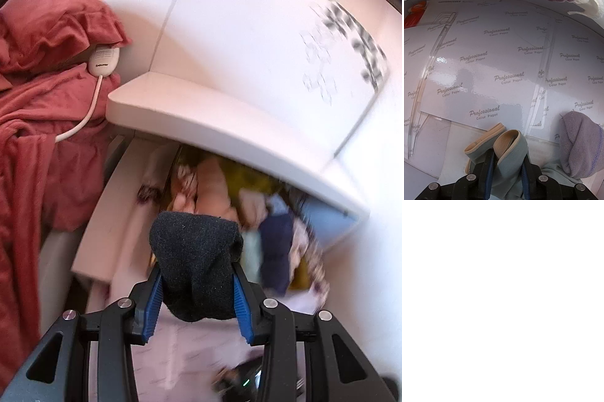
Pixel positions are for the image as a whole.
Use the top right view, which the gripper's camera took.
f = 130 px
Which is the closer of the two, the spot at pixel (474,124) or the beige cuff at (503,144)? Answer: Should be the beige cuff at (503,144).
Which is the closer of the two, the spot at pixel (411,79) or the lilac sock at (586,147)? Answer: Should be the lilac sock at (586,147).
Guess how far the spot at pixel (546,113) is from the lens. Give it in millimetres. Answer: Its depth is about 135 mm.
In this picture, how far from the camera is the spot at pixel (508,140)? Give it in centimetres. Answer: 10.2 cm.
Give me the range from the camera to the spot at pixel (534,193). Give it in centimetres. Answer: Approximately 5.5 cm.
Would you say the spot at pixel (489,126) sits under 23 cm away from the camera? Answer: Yes
